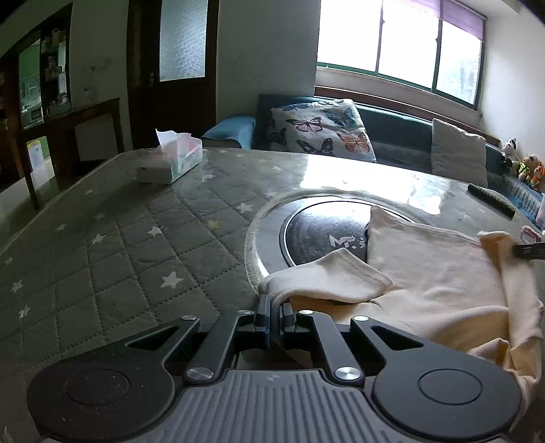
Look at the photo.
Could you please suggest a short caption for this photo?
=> Robot gripper handling a beige garment
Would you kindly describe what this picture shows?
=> A black gripper is holding part of a beige garment over a surface with a grey star-patterned cover, with a tissue box, a sofa with cushions and windows in the background.
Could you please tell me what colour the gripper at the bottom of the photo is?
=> Black
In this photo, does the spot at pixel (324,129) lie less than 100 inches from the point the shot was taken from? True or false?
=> true
